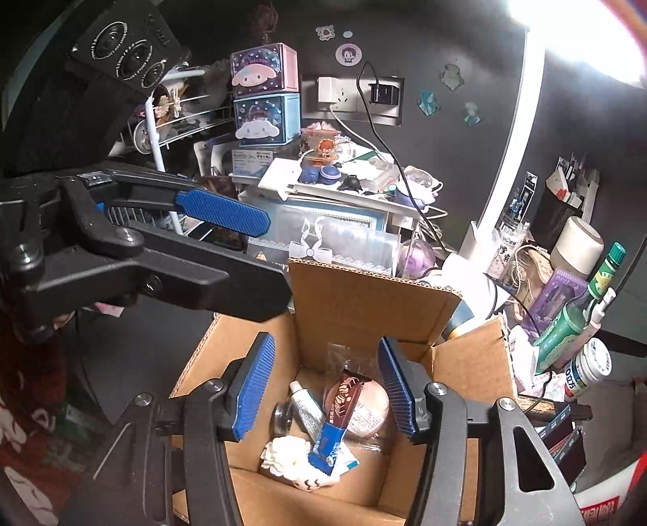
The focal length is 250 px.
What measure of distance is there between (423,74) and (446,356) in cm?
44.3

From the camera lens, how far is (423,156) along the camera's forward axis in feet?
1.326

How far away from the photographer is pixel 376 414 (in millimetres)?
216

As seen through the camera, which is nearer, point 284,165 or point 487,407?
point 487,407

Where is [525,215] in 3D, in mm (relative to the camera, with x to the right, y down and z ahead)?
(375, -111, 336)

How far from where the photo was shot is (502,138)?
0.311 meters

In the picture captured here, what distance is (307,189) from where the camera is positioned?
0.354 m

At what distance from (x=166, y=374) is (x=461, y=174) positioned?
1.955ft

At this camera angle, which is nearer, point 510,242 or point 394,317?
point 394,317

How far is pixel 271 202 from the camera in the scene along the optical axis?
0.361 m

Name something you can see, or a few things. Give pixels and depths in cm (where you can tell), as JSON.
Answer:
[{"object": "wrapped snack", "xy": [342, 408], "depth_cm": 20.8}, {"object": "blue packet", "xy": [330, 445], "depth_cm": 19.3}, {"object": "small tube", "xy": [306, 409], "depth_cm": 23.5}, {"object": "green bottle", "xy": [574, 320]}]

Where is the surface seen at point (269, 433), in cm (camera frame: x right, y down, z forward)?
(-5.4, 15.8, 21.2)

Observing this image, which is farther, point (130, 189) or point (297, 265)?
point (297, 265)

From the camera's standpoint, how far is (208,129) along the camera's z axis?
1.392 ft

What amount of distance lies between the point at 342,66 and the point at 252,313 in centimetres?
48.7

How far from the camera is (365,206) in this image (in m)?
0.334

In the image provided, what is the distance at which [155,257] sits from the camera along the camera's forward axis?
5.4 cm

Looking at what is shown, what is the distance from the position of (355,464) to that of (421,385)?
0.599ft
